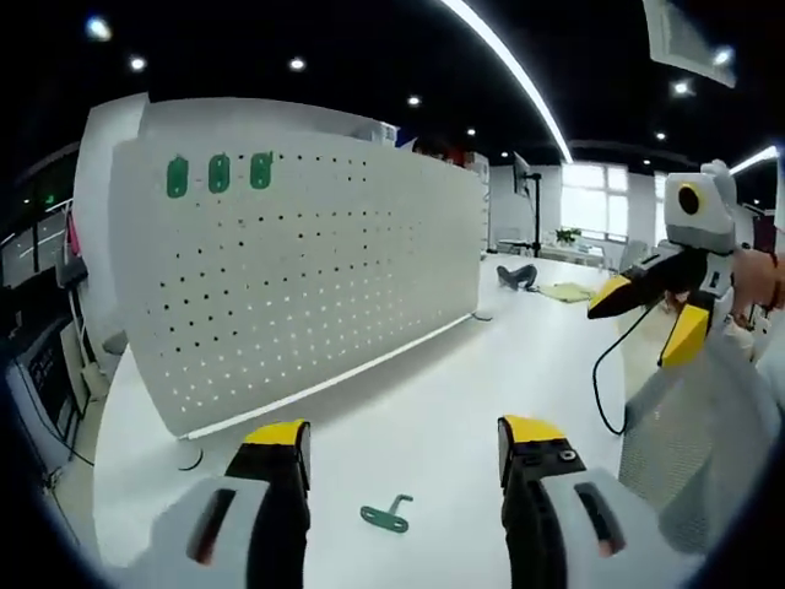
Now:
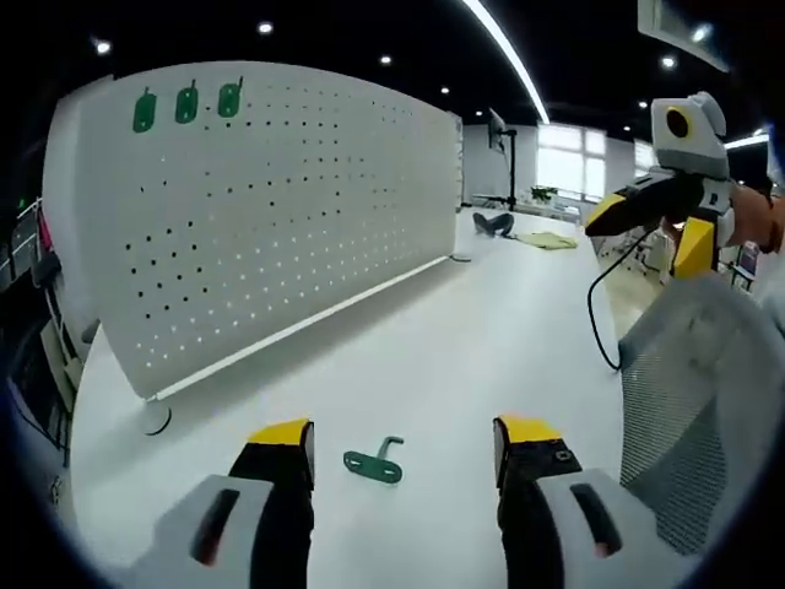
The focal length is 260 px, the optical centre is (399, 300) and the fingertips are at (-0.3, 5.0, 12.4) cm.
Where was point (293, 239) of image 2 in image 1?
[323, 308]
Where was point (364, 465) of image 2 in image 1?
[378, 518]
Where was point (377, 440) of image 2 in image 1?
[390, 497]
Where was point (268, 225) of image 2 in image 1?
[299, 295]
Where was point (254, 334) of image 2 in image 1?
[283, 390]
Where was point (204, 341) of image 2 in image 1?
[236, 394]
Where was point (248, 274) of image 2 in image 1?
[280, 338]
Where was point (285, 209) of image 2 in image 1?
[315, 280]
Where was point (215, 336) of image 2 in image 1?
[247, 390]
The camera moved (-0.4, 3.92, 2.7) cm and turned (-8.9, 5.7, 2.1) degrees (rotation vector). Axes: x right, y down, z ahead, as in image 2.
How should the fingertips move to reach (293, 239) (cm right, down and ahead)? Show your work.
Same point in image 1: (323, 308)
Lens distortion: too large to triangulate
Depth by eye ~ 31.1 cm
Right of the camera ~ -13.7 cm
Down from the camera ~ -7.9 cm
Offset = (right, down, depth) - fingertips = (-13.7, -7.9, 31.1) - (-0.3, 5.0, 12.4) = (-13.4, -12.9, 18.7) cm
Would closing now pinch that exact spot? no
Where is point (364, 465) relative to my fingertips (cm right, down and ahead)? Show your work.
Same point in image 1: (378, 518)
Lens distortion: too large to triangulate
Depth by eye ~ 15.8 cm
Right of the camera ~ -2.5 cm
Down from the camera ~ 11.8 cm
Offset = (right, down, depth) - fingertips = (-2.5, 11.8, 15.8) - (-0.3, 5.0, 12.4) = (-2.2, 6.8, 3.4) cm
Would closing now pinch that exact spot? no
